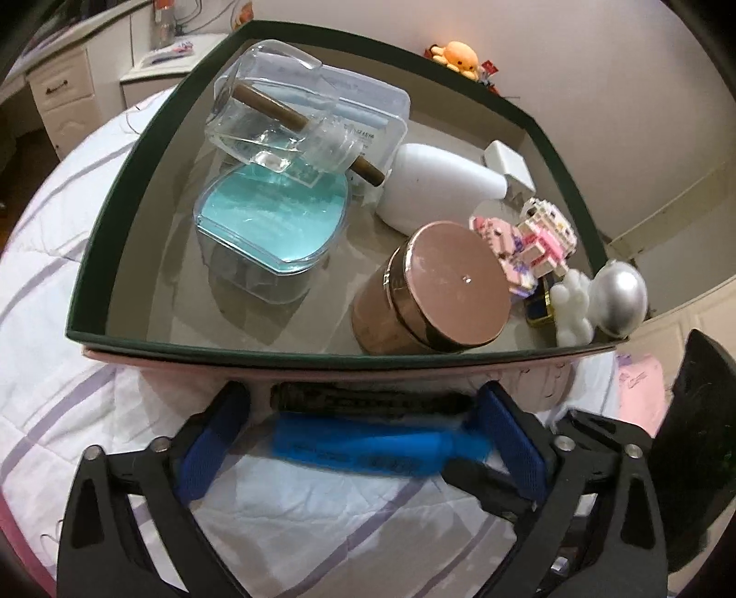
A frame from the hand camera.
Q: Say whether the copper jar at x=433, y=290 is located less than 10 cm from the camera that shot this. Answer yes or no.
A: Yes.
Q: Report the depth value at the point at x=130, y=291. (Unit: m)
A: About 0.08 m.
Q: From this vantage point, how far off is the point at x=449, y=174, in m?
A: About 0.11 m.
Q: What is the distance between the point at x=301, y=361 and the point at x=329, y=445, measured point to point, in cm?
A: About 5 cm.
